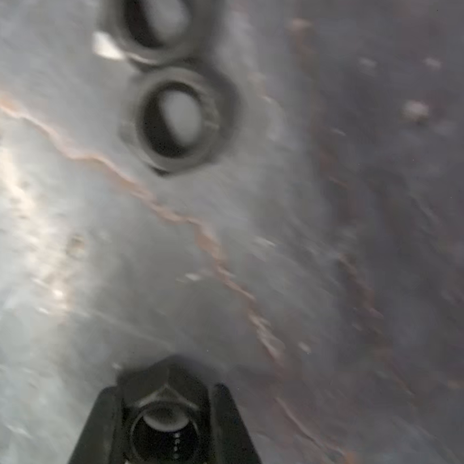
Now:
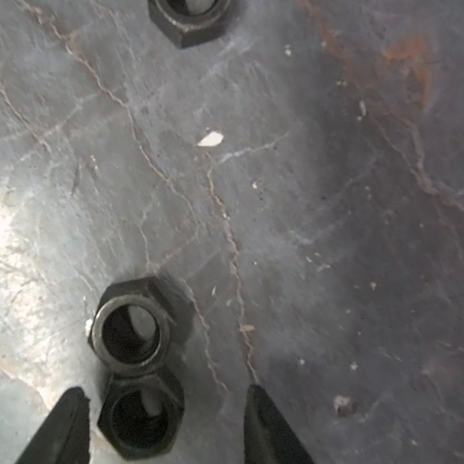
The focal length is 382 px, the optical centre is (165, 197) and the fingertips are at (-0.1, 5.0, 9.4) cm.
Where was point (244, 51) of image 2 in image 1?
out of view
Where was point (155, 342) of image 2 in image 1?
[185, 29]
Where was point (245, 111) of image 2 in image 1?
out of view
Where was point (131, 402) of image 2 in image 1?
[159, 116]
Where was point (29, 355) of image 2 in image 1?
[32, 86]
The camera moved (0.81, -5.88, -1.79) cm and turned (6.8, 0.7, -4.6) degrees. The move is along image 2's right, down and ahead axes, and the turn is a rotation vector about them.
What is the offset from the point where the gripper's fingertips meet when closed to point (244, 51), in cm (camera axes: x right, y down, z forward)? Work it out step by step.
Same point in image 1: out of view, so can't triangulate
Depth by eye ~ 10.6 cm
Right of the camera ~ 2.2 cm
Down from the camera ~ -3.8 cm
Offset = (right, down, depth) - fingertips = (2.2, -3.8, 10.6) - (-0.1, 5.0, 9.4) = (2.3, -8.8, 1.2) cm
Is that point where the fingertips would close? no
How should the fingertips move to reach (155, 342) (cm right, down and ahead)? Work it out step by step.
Same point in image 1: (185, 29)
Lens distortion: small
Corrected for the turn = (185, 29) rotated by (-6.8, -0.7, 4.6) degrees = (191, 83)
Shift in y = 83 - 342 = -259 px
Pixels from centre = 83 - 197 = -114 px
Depth = (focal length * move down - pixels from centre * move ahead) / shift = (382 * (-5.88) - (-114) * (-1.79)) / (-259) = (-2246.16 - 204.06) / (-259) = -2450.22 / (-259) = 9.5 cm
Right of the camera ~ -0.3 cm
Down from the camera ~ 3.4 cm
Offset = (right, down, depth) - fingertips = (-0.3, 3.4, 9.5) - (-0.1, 5.0, 9.4) = (-0.2, -1.6, 0.1) cm
Is that point where the fingertips would close? maybe
